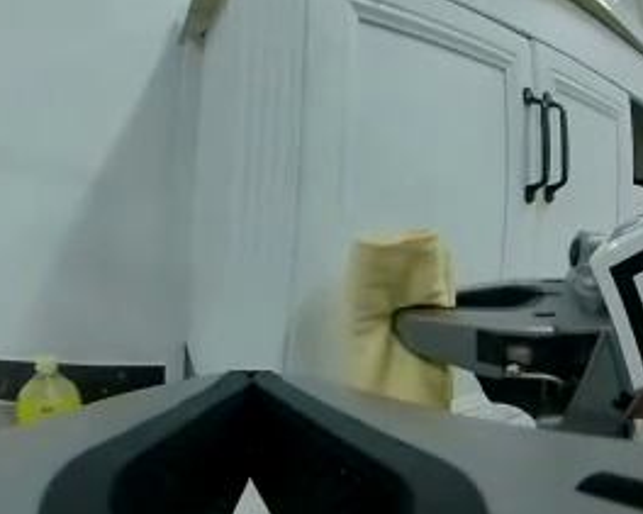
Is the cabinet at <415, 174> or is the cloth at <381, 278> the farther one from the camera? The cabinet is the farther one.
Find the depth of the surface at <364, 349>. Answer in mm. Approximately 253 millimetres.
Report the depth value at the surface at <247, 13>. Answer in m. It's 0.220 metres away.
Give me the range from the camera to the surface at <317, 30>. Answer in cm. The camera is 24.8 centimetres from the surface at <317, 30>.
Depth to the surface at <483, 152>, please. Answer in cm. 35.2 centimetres, roughly.
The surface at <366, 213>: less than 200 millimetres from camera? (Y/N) N
